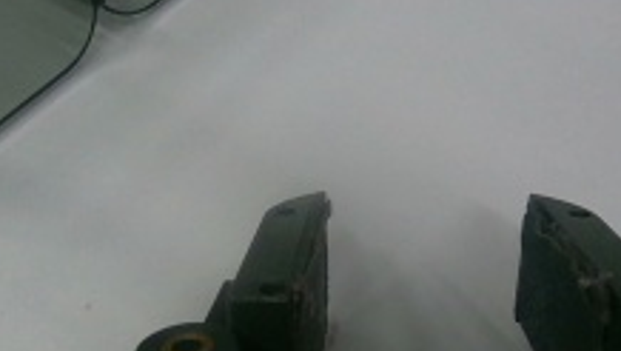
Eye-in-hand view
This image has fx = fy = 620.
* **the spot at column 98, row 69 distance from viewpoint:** 153mm
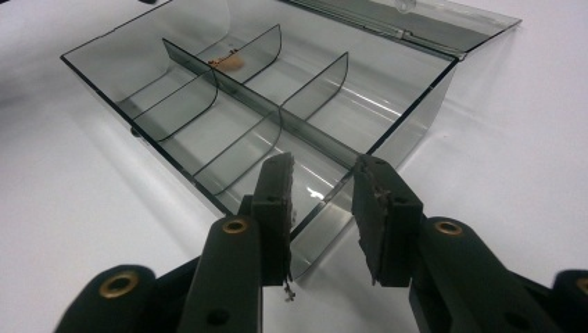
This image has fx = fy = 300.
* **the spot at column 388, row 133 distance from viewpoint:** 112mm
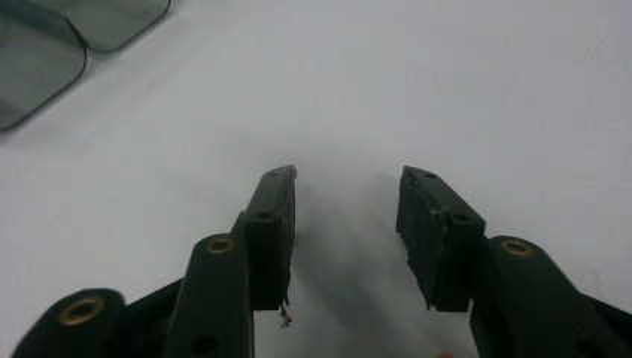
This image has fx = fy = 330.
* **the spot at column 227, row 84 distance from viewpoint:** 179mm
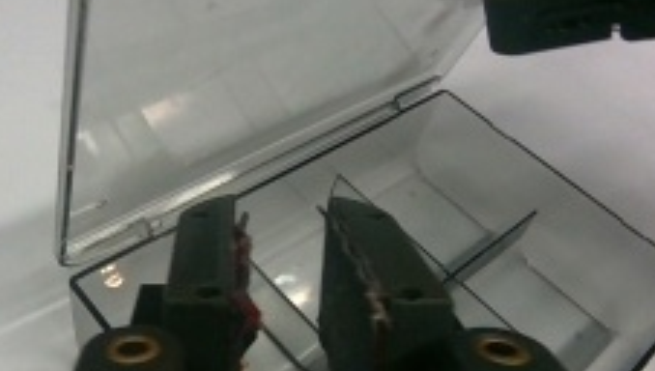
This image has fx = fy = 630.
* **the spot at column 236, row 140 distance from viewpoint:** 206mm
